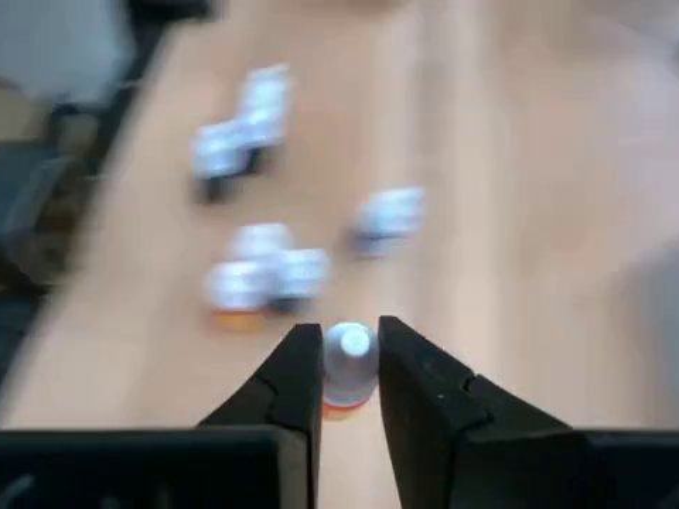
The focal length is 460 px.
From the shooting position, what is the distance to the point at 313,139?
272 millimetres

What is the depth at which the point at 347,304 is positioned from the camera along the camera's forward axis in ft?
0.753

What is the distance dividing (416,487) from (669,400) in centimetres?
23.8

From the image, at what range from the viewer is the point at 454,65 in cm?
33.5

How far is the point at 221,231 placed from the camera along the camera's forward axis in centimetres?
23.0

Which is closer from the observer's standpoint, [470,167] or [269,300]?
[269,300]

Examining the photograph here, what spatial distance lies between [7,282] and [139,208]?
6.8 centimetres

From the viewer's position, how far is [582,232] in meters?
0.290

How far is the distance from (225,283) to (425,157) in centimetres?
16.1

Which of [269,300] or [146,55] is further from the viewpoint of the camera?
[146,55]

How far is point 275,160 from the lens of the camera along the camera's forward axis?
0.848ft

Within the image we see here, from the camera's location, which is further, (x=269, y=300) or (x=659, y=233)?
(x=659, y=233)

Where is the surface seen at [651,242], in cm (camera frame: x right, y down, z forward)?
(19.3, -0.7, 30.1)

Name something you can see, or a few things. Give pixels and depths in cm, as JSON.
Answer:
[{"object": "orange food coloring bottle", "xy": [347, 371], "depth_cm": 9.7}]

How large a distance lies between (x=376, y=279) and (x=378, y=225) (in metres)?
0.033

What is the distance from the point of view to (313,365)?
3.13 inches

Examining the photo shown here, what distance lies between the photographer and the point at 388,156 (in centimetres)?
28.0

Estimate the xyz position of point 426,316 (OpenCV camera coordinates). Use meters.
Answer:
(0.044, 0.031, 0.238)
